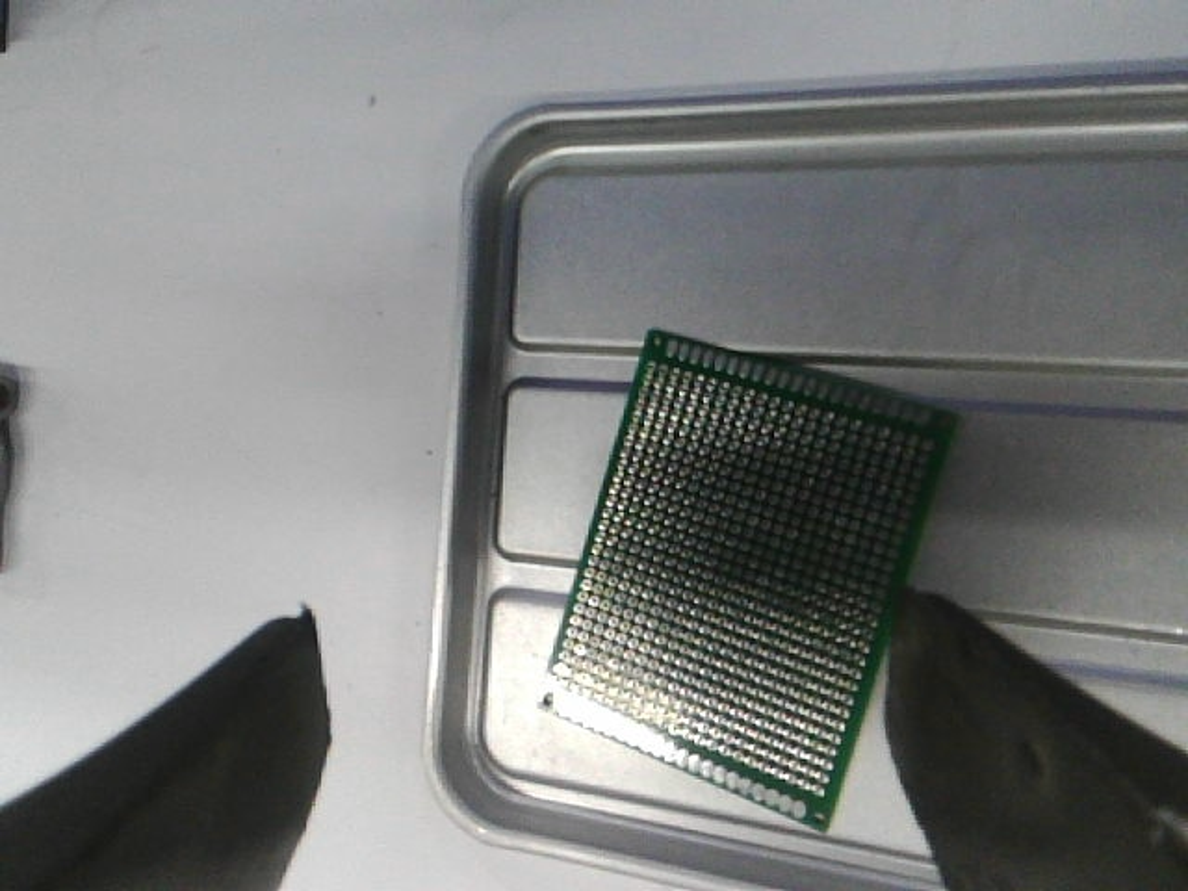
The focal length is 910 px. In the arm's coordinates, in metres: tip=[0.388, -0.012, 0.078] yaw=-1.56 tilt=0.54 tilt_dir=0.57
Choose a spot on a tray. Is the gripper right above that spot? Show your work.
Tray: at (971, 249)
Spot straight below the gripper: (713, 613)
Error right in the image: about 0.050 m
Error up in the image: about 0.067 m
Image right, in the arm's axes = (cos(yaw), sin(yaw)) = (cos(-1.56), sin(-1.56)) = (0.011, -1.000)
Image up, in the arm's axes = (-sin(yaw), cos(yaw)) = (1.000, 0.011)
Move = error right * image right + error up * image up = 0.050 * (0.011, -1.000) + 0.067 * (1.000, 0.011) = (0.068, -0.049) m
New position = tip + move = (0.388, -0.012) + (0.068, -0.049) = (0.456, -0.061) m
Length of the move = sqrt(0.068^2 + (-0.049)^2) = 0.084 m
Lined up (within 0.02 m)? 0.084 >= 0.02, so no
